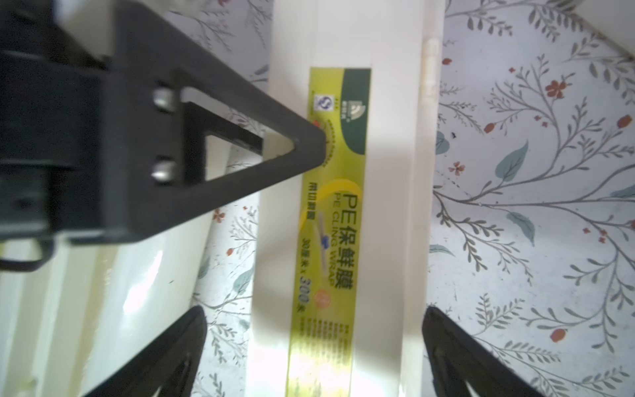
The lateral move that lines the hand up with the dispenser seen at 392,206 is 3.5cm right.
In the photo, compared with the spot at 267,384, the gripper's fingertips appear higher.
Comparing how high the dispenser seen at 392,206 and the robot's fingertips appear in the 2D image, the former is higher.
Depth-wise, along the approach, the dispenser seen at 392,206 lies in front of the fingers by 2.8cm.
